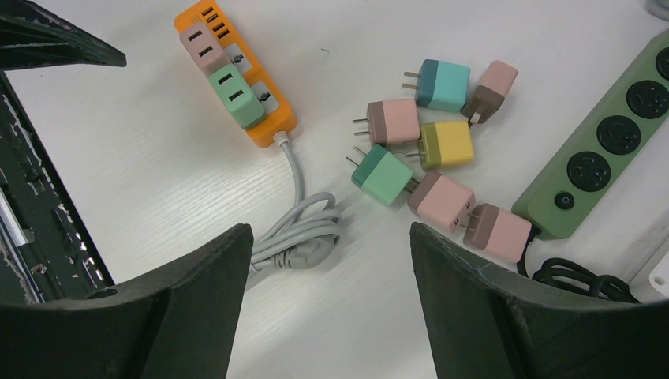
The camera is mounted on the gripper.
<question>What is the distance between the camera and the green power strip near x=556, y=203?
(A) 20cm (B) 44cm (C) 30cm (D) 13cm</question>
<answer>(C)</answer>
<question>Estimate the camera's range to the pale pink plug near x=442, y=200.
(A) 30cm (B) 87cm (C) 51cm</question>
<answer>(A)</answer>
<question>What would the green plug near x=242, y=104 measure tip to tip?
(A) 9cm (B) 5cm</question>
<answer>(B)</answer>
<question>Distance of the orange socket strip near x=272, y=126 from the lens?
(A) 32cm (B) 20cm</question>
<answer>(A)</answer>
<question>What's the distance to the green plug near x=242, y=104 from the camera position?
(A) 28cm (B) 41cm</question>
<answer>(A)</answer>
